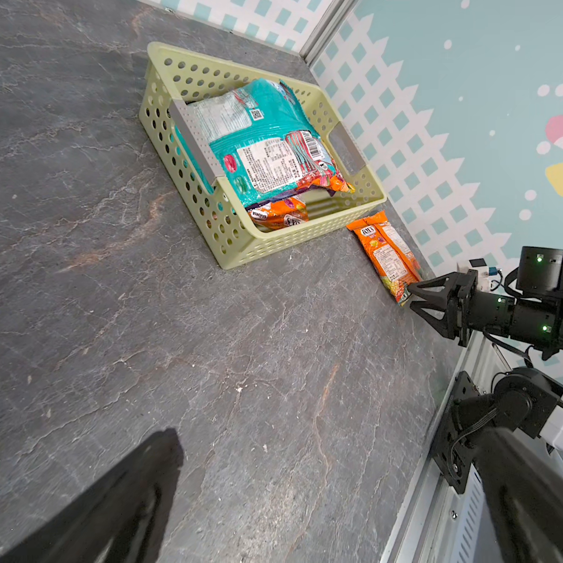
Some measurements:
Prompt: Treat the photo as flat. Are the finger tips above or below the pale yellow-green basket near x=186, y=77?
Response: Below.

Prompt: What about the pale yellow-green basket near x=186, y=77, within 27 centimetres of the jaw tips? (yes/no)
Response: No.

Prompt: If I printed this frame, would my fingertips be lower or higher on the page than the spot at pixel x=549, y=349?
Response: Lower.

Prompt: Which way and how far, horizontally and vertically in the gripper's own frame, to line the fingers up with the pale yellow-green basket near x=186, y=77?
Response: Left by 15.2 centimetres; up by 11.2 centimetres.

